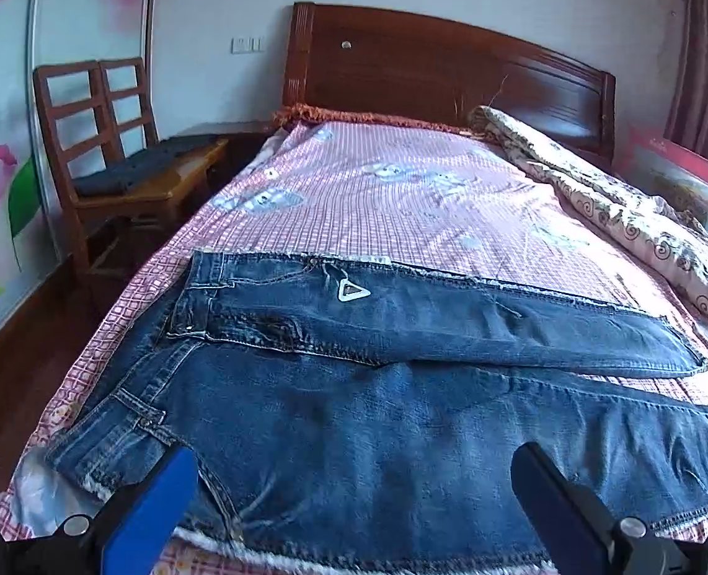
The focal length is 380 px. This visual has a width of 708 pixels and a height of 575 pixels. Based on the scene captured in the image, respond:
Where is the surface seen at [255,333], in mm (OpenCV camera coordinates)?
(-102, 46, 382)

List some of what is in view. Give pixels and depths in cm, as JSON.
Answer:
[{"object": "pants", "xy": [385, 396], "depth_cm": 33.3}]

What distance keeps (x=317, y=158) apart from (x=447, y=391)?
88.3 centimetres

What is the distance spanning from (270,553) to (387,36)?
196.8 cm

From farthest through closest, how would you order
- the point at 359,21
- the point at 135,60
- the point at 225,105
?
the point at 225,105 > the point at 359,21 > the point at 135,60

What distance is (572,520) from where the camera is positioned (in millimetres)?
65

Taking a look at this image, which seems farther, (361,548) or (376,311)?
(376,311)

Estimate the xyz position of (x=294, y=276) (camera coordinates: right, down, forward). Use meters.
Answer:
(-0.075, -0.014, 0.480)

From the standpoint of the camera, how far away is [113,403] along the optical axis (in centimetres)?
28.5

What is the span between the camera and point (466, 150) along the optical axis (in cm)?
127.0

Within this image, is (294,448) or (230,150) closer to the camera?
(294,448)

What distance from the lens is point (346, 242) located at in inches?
24.96

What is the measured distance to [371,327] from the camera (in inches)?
16.07

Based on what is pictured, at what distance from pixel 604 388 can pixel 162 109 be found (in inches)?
88.01

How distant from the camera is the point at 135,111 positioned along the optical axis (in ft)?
4.38

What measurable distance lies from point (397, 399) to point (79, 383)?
324 millimetres

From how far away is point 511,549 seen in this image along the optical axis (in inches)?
8.12

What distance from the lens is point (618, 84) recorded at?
1.63 meters
